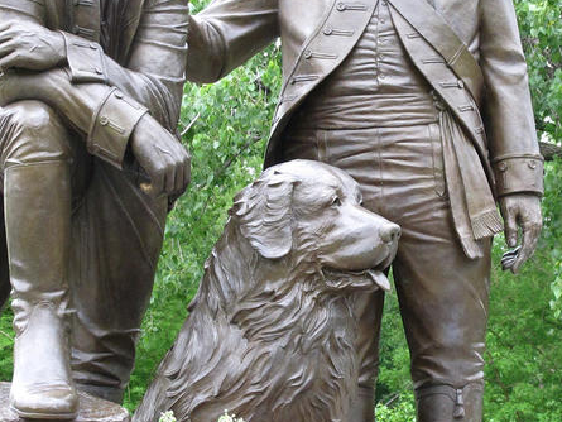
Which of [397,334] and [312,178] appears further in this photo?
[397,334]

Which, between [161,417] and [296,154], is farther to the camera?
[296,154]

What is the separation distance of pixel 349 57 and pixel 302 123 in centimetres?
26

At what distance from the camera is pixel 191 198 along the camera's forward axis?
1142cm

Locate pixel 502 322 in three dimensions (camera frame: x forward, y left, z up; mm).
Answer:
(11969, -1771, -895)

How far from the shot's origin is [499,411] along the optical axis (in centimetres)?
1147

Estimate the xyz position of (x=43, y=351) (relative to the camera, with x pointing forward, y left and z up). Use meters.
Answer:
(4.18, 0.65, -0.39)

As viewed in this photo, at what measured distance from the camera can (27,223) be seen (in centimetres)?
421

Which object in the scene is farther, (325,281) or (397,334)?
(397,334)

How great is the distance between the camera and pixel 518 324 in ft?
38.7

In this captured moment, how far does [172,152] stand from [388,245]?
0.66 meters

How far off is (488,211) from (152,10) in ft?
3.88

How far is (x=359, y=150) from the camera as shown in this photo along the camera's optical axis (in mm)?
4471

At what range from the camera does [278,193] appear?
4.02 metres

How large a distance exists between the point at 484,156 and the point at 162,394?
4.05 feet

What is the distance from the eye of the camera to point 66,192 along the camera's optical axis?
425 cm

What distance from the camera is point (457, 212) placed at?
443cm

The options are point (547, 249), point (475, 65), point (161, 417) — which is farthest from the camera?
point (547, 249)

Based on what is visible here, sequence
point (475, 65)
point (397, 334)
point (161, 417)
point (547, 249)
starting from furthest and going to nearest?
point (397, 334), point (547, 249), point (475, 65), point (161, 417)

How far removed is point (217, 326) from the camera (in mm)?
4096

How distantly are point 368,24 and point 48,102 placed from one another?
3.29 ft

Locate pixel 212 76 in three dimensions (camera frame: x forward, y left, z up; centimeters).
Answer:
(482, 22, 43)

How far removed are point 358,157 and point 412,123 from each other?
0.64ft
